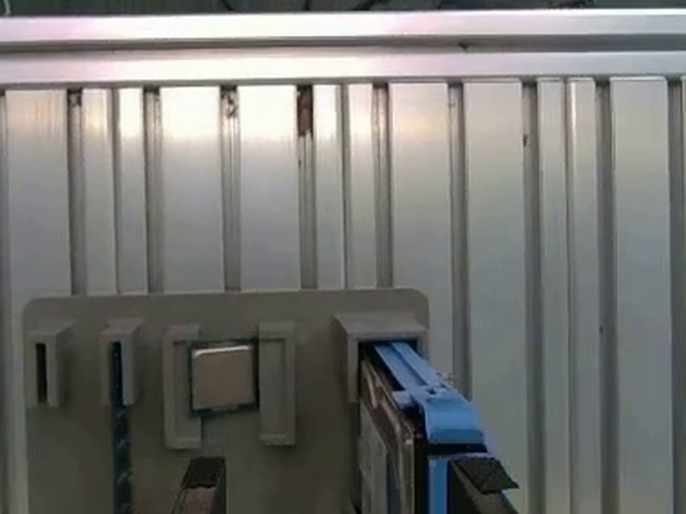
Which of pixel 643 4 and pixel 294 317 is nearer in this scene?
pixel 294 317

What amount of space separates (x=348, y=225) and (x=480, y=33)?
4.85 inches

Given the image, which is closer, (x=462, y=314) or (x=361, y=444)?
(x=361, y=444)

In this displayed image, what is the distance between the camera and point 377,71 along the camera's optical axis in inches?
14.75

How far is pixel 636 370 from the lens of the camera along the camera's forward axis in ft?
1.318

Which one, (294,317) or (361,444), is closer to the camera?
(361,444)

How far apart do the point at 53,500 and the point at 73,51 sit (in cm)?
23.2

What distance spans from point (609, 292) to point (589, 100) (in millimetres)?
105

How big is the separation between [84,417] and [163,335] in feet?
0.194

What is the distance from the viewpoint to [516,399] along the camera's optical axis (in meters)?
0.396

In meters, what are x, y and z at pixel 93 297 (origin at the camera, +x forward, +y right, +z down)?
(0.362, -0.128, 0.021)

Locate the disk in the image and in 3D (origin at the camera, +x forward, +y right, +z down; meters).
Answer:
(408, 444), at (0.233, 0.020, 0.059)

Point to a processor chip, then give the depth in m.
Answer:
(223, 382), 0.361 m

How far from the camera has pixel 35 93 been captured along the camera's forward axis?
0.357m

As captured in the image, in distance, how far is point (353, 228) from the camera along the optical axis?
0.380 metres

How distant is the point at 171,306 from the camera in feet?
1.198

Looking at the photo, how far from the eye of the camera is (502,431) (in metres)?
0.397

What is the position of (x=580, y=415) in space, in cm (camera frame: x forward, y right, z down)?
(40.1, 12.7, 8.5)

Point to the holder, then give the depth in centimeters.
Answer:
(84, 317), 36.0 centimeters

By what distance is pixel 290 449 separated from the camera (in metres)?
0.375
